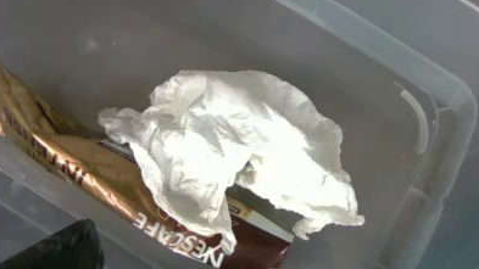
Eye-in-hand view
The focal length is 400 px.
- Tell me the distance from the camera to the brown wrapper near [7, 111].
- approximately 7.3 inches
- Operator question: is the brown wrapper near [7, 111] on the right of the gripper?
- no
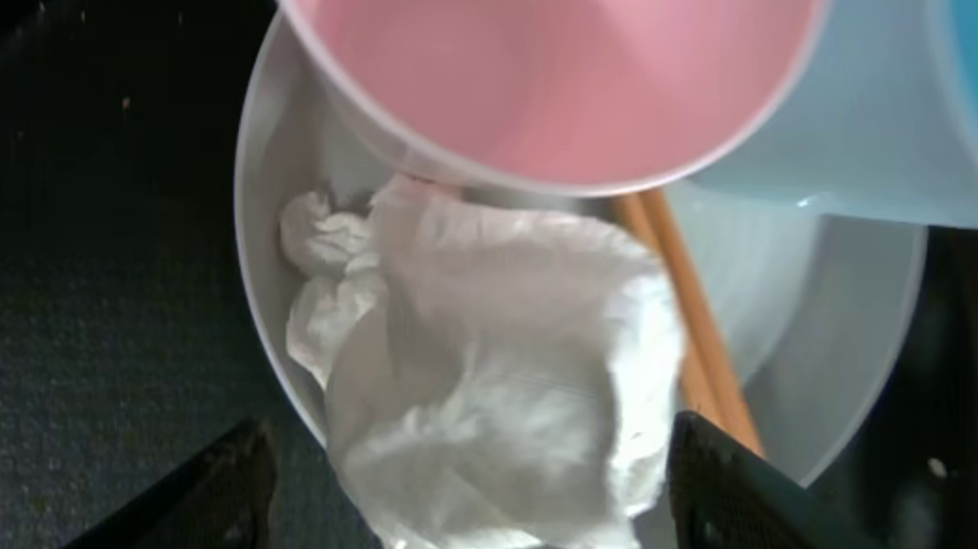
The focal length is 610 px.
- Tell me the distance from the camera to the white napkin near [486, 335].
- approximately 4.4 inches
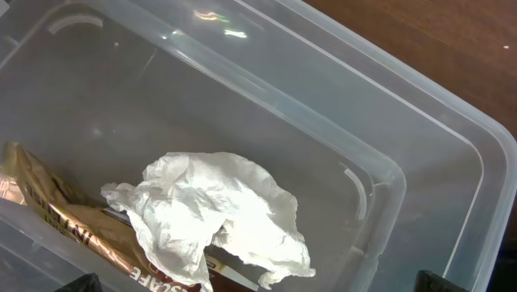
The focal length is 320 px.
- Tell me the distance from the camera to the white napkin near [204, 191].
- approximately 6.8 inches
